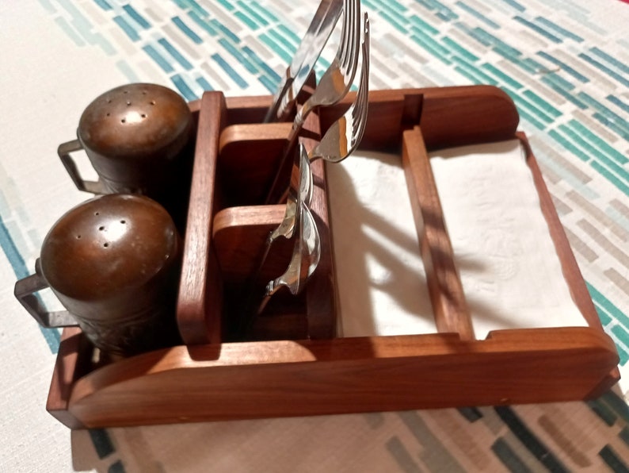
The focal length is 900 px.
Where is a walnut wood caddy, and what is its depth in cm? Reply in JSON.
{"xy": [308, 320], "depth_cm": 52.7}
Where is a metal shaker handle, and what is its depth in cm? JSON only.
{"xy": [36, 302], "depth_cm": 56.4}
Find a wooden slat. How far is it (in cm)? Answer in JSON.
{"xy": [343, 374], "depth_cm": 54.3}
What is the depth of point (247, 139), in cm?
59.5
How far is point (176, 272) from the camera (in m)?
0.53
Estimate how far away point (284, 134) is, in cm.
59.8
